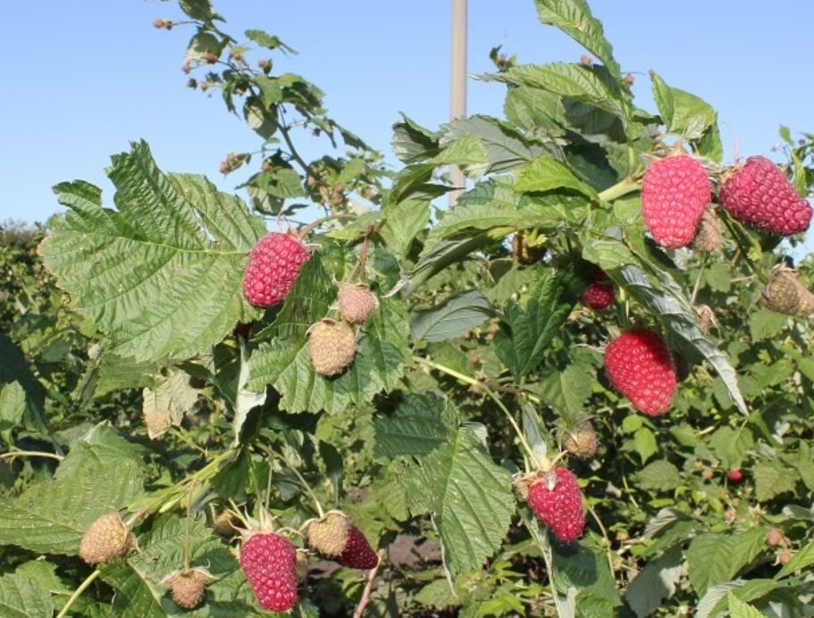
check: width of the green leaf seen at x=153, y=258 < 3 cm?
no

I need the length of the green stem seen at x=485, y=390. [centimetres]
5.5 cm

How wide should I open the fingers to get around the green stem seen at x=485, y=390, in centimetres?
0.2 cm

